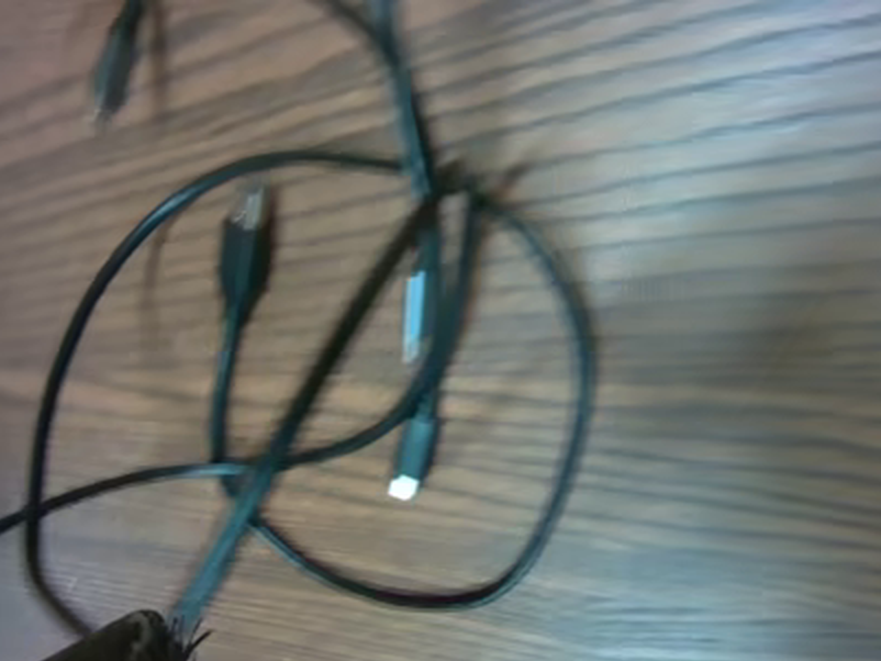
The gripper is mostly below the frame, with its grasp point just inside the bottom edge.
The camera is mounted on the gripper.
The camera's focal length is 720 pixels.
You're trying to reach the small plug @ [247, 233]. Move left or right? Left
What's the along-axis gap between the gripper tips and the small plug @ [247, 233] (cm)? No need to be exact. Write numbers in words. Seventeen centimetres
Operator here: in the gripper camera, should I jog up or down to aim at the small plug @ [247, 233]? Up
